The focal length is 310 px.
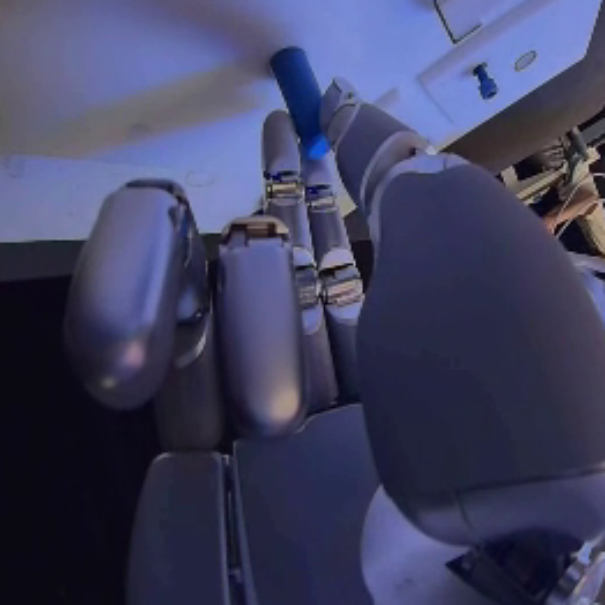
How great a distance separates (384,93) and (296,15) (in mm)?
92

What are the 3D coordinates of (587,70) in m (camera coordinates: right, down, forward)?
(0.340, -0.217, 0.218)

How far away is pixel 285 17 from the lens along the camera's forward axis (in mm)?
110

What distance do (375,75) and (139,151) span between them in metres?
0.14

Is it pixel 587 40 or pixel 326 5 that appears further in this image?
pixel 587 40

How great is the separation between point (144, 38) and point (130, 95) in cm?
2.8

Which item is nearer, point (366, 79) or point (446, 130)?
point (366, 79)

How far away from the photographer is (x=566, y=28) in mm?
139

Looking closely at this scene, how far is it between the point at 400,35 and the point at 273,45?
2.78 inches

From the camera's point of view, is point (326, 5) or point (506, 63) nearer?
point (326, 5)

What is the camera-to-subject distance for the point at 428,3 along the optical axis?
0.377 ft

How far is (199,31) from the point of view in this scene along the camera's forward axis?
0.342ft

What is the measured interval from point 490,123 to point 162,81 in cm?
33.7

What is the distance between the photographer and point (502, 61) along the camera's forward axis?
0.529ft

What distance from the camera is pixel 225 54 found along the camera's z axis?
12.0 centimetres

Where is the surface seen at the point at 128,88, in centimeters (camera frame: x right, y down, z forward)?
(-8.2, -6.8, 11.6)

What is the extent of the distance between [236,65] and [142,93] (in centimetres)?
4.5

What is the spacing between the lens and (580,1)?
0.11m

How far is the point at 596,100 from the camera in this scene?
1.070 ft

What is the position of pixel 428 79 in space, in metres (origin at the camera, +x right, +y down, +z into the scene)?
(0.081, -0.120, 0.173)

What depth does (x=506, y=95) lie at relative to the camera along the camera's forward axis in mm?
222
